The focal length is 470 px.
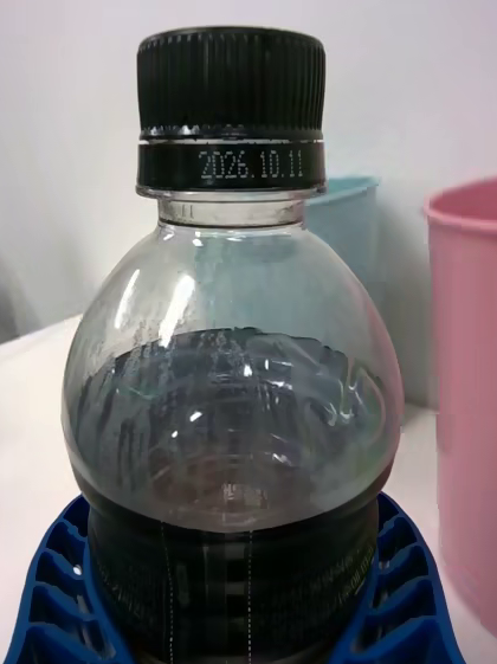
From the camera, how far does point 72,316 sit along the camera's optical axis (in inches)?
41.13

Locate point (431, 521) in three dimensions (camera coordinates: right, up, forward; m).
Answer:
(0.129, -0.134, 0.329)

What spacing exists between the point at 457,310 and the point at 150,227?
1.833ft

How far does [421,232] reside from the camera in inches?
15.70

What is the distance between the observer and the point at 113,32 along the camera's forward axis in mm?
584

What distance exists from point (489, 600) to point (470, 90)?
0.325m

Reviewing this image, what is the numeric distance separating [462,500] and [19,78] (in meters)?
0.935

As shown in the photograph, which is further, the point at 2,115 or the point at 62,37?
the point at 2,115

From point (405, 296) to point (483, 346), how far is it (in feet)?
0.819

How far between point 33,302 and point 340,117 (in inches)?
40.55

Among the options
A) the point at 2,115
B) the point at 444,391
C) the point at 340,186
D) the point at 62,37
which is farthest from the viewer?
the point at 2,115

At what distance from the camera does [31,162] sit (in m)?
0.902

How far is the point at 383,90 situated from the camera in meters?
0.377

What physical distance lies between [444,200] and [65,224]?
31.38 inches

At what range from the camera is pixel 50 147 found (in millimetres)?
819

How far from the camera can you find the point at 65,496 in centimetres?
41.3

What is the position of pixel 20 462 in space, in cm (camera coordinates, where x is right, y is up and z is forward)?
(-24.1, -13.8, 47.8)

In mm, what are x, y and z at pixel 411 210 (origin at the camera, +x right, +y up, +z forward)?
(136, 102, 397)

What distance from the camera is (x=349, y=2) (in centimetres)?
37.0

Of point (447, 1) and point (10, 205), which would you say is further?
point (10, 205)

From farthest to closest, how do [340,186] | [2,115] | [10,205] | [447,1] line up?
1. [10,205]
2. [2,115]
3. [340,186]
4. [447,1]

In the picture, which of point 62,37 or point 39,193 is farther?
point 39,193

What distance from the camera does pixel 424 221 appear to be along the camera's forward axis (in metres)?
0.393
